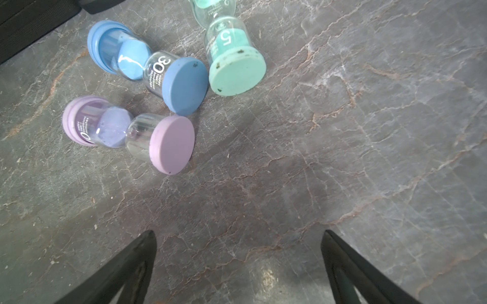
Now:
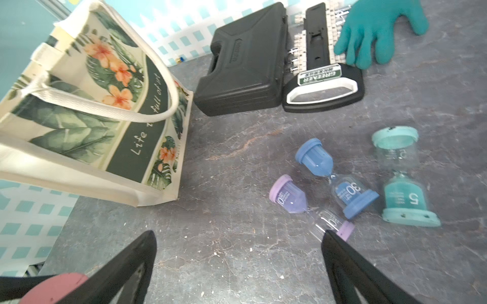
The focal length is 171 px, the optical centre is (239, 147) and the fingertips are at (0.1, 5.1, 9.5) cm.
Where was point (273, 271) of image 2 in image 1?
[128, 236]
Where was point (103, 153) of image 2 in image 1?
out of view
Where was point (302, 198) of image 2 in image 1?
[118, 118]
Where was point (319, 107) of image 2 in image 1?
out of view
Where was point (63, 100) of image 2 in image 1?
out of view
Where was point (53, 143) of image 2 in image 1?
out of view
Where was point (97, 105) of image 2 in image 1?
out of view
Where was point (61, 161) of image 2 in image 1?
out of view
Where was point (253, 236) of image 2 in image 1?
[93, 208]
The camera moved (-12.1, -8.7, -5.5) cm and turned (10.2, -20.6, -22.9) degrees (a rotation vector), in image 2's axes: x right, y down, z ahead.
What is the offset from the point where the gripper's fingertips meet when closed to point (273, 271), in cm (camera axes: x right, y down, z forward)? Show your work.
Match in image 1: (128, 236)
Lens distortion: small
With the camera's turn undone = (128, 236) rotated by (-10.2, 20.6, 22.9) degrees = (168, 221)
Shift in x = 168 - 273 = -105 px
Pixels from centre = 168 - 239 = -71 px
Depth = (focal length × move right - pixels from centre × move ahead) / shift = (171 × (-12.1) - (-71) × (-5.5)) / (-105) = (-2069.1 - 390.5) / (-105) = -2459.6 / (-105) = 23.4 cm
Right of the camera ≈ 4.7 cm
Down from the camera ≈ 16.0 cm
Offset = (right, down, depth) - fingertips = (4.7, 16.0, 23.4) - (0.1, 5.1, 9.5) = (4.6, 10.9, 13.9) cm
Between the fingers? no
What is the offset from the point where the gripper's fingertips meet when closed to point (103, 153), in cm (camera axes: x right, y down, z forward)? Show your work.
Match in image 1: out of view, so can't triangulate
Estimated depth ≈ 25.6 cm
Right of the camera = (x - centre x) × depth / focal length = (103 - 239) × 25.6 / 171 = -20.4 cm
Down from the camera = (y - centre y) × depth / focal length = (153 - 147) × 25.6 / 171 = 0.9 cm
Offset = (right, down, depth) - fingertips = (-20.4, 0.9, 25.6) - (0.1, 5.1, 9.5) = (-20.5, -4.2, 16.1) cm
Between the fingers? no
